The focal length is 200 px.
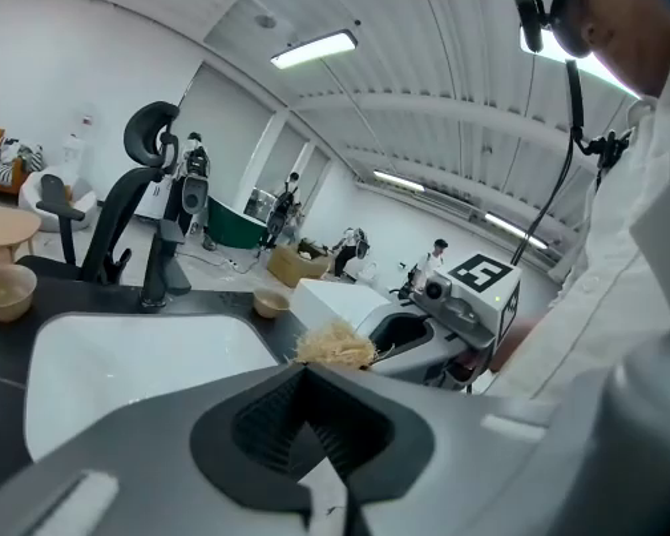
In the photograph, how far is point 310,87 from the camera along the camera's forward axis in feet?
8.174

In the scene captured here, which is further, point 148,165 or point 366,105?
point 366,105

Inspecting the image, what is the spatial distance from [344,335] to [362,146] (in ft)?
14.388

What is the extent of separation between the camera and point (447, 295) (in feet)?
0.687

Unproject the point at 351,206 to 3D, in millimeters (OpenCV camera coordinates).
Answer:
(436, -1539, 4967)

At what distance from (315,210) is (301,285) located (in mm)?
3330

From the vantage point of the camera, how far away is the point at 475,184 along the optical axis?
2.860 meters

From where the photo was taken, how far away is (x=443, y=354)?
6.21 inches

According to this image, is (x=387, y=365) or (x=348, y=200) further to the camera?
(x=348, y=200)

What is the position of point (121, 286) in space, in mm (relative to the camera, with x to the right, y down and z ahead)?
(-462, 44, 295)

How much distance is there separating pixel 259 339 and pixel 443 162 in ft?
11.929

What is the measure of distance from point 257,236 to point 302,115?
246.1 cm

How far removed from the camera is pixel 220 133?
2.593 meters

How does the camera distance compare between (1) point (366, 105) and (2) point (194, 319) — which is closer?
(2) point (194, 319)

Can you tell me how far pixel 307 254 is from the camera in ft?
9.728

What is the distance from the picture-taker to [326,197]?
455.3 cm

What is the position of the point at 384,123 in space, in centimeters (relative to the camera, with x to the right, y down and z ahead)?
(80.4, -215.4, 263.0)

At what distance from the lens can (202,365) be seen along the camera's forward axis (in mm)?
306

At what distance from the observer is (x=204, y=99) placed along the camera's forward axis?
2106 mm

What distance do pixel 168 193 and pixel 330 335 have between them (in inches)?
121.28

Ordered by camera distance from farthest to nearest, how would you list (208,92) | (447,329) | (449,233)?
(449,233), (208,92), (447,329)

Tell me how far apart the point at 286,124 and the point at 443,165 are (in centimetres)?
291.5

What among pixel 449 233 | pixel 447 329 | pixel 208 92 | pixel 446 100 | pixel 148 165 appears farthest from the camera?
pixel 449 233
